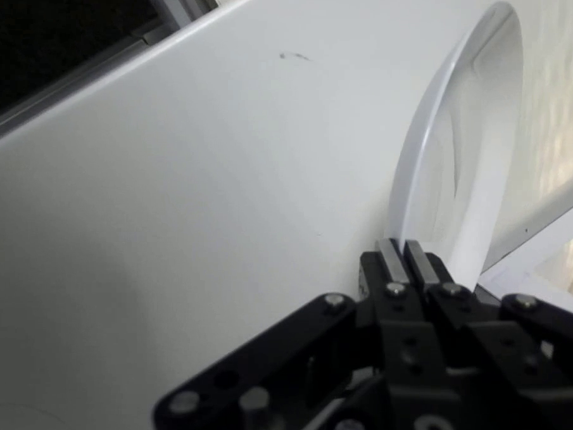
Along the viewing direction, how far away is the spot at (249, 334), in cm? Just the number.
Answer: 33.8
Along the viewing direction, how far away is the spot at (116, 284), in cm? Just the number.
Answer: 28.7
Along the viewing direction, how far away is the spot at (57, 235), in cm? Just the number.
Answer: 26.4
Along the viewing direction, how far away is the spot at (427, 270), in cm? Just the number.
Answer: 13.9
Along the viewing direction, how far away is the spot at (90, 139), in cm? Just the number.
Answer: 25.0
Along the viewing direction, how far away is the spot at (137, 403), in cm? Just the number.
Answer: 32.7
